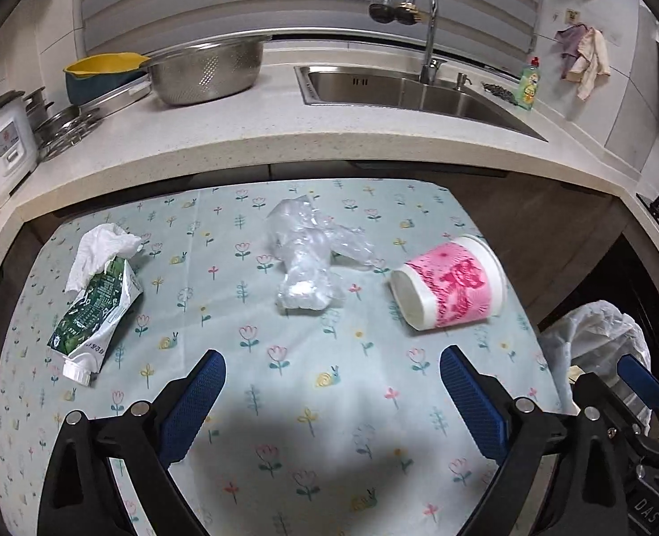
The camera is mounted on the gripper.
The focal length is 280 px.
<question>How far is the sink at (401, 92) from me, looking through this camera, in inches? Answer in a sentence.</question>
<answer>Along the camera's viewing axis, the sink at (401, 92) is 27.2 inches out.</answer>
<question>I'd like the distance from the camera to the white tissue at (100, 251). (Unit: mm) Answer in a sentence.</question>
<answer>The white tissue at (100, 251) is at a depth of 192 millimetres.</answer>
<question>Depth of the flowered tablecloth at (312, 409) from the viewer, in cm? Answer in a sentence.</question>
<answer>Measured from the camera, the flowered tablecloth at (312, 409) is 17.6 centimetres away.</answer>
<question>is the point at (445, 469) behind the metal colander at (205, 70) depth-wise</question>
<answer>nope</answer>
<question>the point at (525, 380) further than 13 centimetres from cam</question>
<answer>yep</answer>
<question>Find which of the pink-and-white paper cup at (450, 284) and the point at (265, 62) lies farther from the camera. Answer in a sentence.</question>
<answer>Seen from the camera, of the pink-and-white paper cup at (450, 284) and the point at (265, 62) the further one is the point at (265, 62).</answer>
